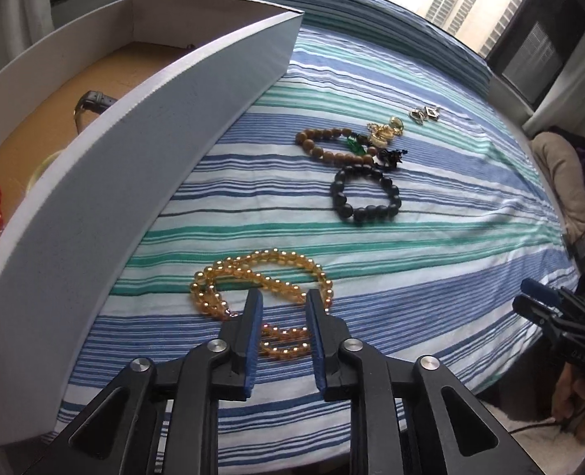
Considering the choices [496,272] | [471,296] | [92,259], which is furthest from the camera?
[496,272]

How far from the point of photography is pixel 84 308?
0.12 metres

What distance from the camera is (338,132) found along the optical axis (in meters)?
0.26

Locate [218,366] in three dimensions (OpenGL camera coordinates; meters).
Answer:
(-0.023, -0.041, -0.071)

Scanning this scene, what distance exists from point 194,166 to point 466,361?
1.048 ft

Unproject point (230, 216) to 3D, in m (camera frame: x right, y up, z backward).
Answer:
(-0.048, 0.016, -0.192)

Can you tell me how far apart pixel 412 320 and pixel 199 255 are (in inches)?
7.13

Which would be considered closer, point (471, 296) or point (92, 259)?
point (92, 259)

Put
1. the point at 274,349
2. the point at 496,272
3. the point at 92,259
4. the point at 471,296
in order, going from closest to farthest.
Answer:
the point at 92,259 → the point at 274,349 → the point at 471,296 → the point at 496,272

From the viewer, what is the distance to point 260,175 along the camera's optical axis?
8.47 inches

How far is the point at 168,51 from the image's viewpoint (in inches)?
10.95

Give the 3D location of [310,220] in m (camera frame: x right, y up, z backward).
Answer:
(0.015, 0.014, -0.208)

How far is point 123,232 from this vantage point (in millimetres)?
135

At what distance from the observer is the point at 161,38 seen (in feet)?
0.90

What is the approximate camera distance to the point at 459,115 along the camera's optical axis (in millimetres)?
438

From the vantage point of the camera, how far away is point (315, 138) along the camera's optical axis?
0.837 feet

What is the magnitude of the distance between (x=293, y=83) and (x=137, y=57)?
0.820 ft

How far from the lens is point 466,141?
386 millimetres

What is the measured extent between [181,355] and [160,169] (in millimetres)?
123

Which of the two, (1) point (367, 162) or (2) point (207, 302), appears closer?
(2) point (207, 302)

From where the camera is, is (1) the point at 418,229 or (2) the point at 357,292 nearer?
(2) the point at 357,292

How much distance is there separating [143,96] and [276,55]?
0.663ft

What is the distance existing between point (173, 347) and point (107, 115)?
0.461 ft
